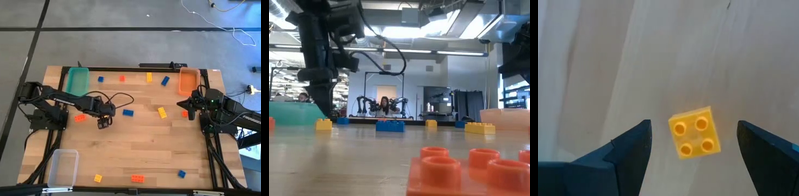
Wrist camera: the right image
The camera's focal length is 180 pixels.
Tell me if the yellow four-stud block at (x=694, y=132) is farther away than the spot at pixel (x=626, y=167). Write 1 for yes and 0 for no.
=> 1
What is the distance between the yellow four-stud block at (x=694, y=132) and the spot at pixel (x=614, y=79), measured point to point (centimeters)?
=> 8.5 centimeters
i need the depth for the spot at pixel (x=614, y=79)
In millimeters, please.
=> 159 millimeters
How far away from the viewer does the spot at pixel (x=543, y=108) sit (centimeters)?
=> 18.3 centimeters
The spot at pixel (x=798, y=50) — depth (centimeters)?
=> 11.9 centimeters
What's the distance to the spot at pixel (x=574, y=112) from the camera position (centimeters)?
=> 17.4 centimeters
